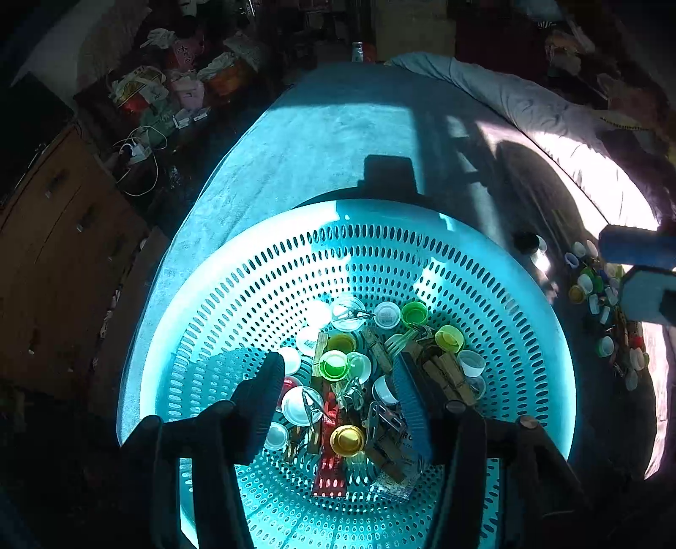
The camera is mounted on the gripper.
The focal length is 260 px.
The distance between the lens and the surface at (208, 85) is 895 millimeters.
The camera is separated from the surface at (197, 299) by 205 millimeters.
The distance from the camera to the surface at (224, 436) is 63 millimeters.
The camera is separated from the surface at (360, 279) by 280 millimeters.
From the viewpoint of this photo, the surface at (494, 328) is 216 millimeters away.
